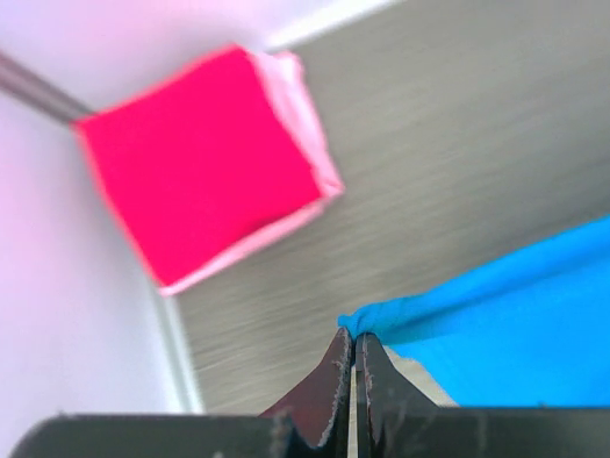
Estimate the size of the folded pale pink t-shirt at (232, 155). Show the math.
Real span ≈ 24.9 cm
Endpoints: (114, 211), (317, 115)
Span in pixels = sqrt((317 - 114)^2 + (211 - 115)^2) = 225 px
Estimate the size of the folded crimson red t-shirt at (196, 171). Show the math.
Real span ≈ 24.9 cm
Endpoints: (114, 213), (315, 113)
Span in pixels = sqrt((315 - 114)^2 + (213 - 113)^2) = 225 px
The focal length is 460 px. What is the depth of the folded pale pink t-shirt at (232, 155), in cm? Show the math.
Depth = focal length * real span / span in pixels = 460 * 24.9 / 225 = 50.9 cm
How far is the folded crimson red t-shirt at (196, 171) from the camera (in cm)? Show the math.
Depth = focal length * real span / span in pixels = 460 * 24.9 / 225 = 50.9 cm
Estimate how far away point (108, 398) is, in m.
0.460
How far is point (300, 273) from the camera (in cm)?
51.7
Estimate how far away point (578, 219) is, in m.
0.470
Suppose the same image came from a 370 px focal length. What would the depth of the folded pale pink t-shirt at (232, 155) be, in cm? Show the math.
Depth = focal length * real span / span in pixels = 370 * 24.9 / 225 = 40.9 cm
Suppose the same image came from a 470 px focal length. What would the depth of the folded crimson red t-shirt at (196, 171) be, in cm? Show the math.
Depth = focal length * real span / span in pixels = 470 * 24.9 / 225 = 52.0 cm
